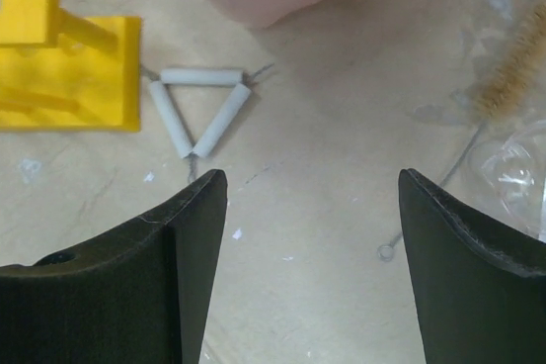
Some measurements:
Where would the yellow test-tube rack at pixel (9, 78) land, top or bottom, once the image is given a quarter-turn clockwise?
Top

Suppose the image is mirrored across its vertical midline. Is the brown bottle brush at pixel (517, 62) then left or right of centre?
Left

